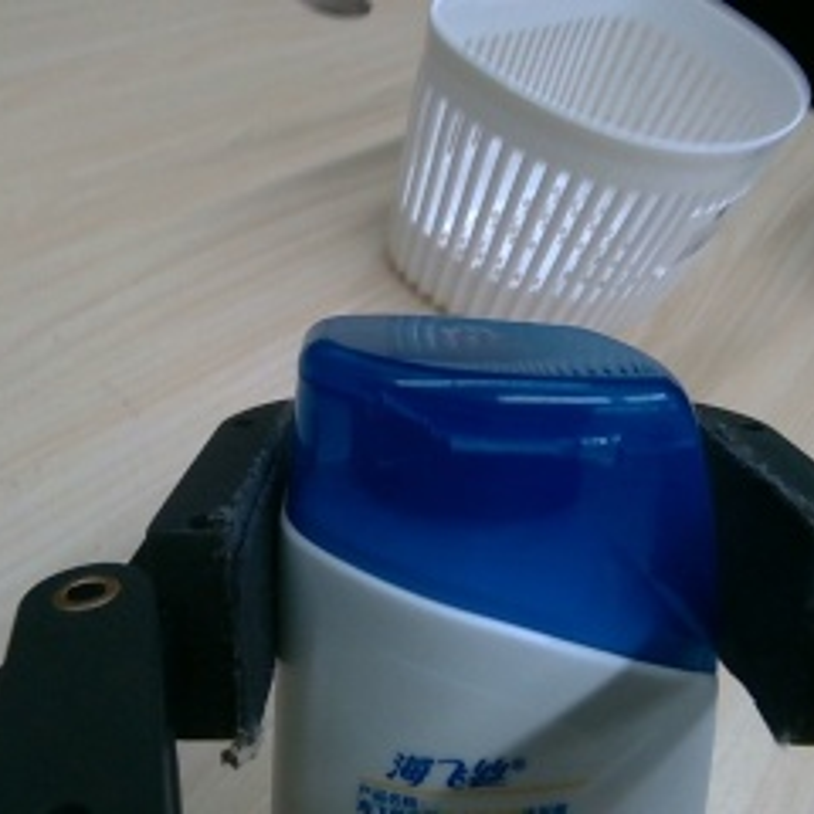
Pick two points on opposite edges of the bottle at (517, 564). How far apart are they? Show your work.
Real span ≈ 4.8 cm
Edges: (279, 564), (713, 564)
Apparent span = 713 - 279 = 434 px
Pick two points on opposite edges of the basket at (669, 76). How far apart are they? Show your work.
Real span ≈ 12.1 cm
Edges: (410, 137), (753, 177)
Apparent span = sqrt((753 - 410)^2 + (177 - 137)^2) = 345 px
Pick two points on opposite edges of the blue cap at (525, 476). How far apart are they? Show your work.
Real span ≈ 4.7 cm
Edges: (296, 431), (712, 514)
Apparent span = sqrt((712 - 296)^2 + (514 - 431)^2) = 424 px
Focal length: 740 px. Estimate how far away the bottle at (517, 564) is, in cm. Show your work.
Depth = focal length * real span / apparent span = 740 * 4.8 / 434 = 8.2 cm
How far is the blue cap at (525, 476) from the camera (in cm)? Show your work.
Depth = focal length * real span / apparent span = 740 * 4.7 / 424 = 8.2 cm
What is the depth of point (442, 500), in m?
0.07
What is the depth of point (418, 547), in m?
0.08
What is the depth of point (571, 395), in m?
0.08
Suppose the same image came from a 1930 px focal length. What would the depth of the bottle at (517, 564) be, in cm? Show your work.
Depth = focal length * real span / apparent span = 1930 * 4.8 / 434 = 21.3 cm
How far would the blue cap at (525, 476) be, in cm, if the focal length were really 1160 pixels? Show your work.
Depth = focal length * real span / apparent span = 1160 * 4.7 / 424 = 12.9 cm
